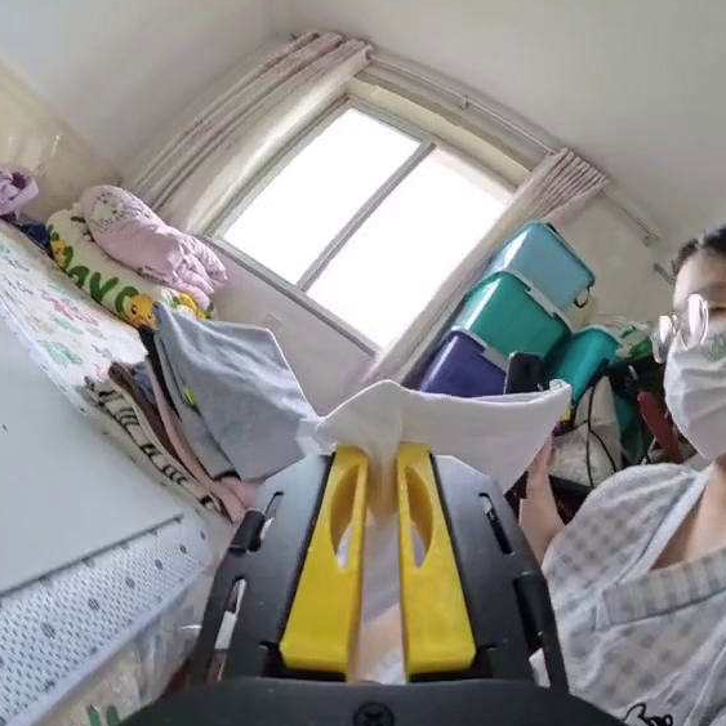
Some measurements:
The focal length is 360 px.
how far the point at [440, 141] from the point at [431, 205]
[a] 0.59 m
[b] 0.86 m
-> a
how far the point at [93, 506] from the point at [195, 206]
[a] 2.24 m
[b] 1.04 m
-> a
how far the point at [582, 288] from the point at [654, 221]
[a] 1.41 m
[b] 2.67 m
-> a
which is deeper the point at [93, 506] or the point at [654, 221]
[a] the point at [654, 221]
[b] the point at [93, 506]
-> a
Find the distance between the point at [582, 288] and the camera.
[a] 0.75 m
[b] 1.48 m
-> b
